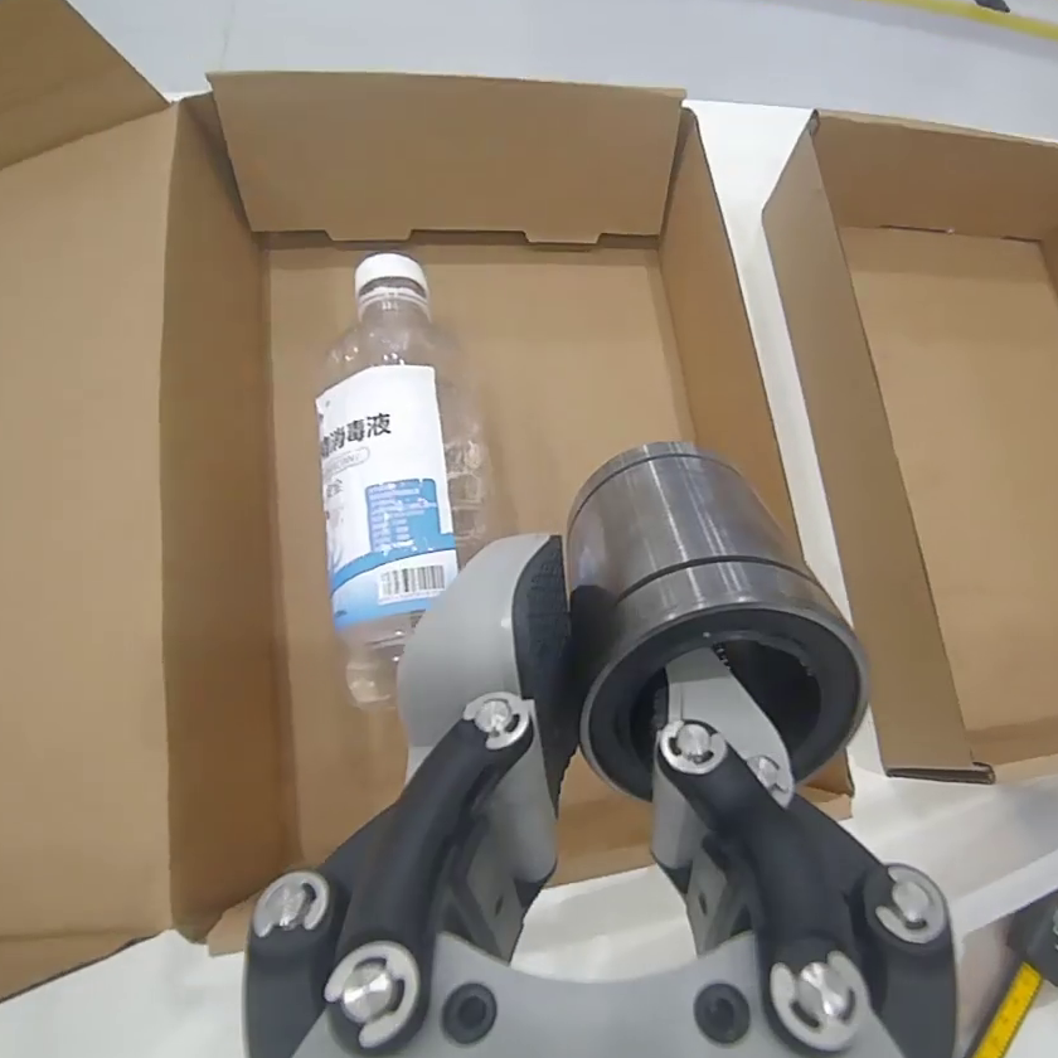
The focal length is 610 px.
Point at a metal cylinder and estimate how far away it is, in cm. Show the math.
Location: (676, 558)
Edges: (574, 627), (834, 604)
Apparent size = √((834 - 574)² + (627 - 604)²) = 261 px
Real size ≈ 5.2 cm
Depth = focal length × real size / apparent size = 610 × 5.2 / 261 = 12.2 cm
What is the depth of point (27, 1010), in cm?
20.2
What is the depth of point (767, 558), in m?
0.117
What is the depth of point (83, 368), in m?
0.206
